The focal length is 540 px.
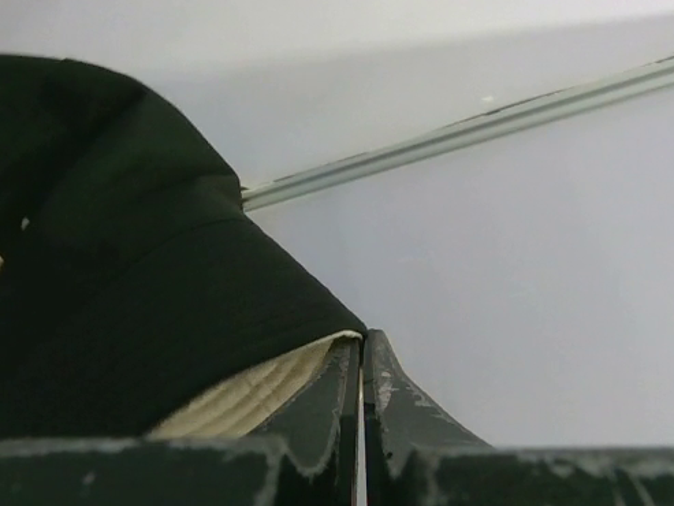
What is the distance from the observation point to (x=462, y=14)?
483 mm

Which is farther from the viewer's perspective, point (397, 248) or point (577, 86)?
point (397, 248)

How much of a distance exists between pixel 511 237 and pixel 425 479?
2.542 feet

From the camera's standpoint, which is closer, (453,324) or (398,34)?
(398,34)

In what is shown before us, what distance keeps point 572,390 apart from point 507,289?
0.541ft

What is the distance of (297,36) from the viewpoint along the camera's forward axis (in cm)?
47.4

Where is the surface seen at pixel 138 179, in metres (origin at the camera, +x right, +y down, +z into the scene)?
(-0.073, -0.027, 0.202)

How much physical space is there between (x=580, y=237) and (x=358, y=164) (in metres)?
0.355

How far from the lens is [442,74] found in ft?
1.981

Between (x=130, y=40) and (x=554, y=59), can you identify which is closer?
(x=130, y=40)

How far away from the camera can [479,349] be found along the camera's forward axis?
2.538ft

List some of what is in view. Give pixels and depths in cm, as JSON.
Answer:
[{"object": "black hat", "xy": [100, 270], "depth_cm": 19.1}]

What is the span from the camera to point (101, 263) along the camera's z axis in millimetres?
191

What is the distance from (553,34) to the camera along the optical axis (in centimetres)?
54.9

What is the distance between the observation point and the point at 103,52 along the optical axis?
1.471 feet

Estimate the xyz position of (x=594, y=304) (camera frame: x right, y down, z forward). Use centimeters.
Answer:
(35.3, 7.0, 70.8)

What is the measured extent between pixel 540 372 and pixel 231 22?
593 mm

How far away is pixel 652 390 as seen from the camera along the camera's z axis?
0.667 metres
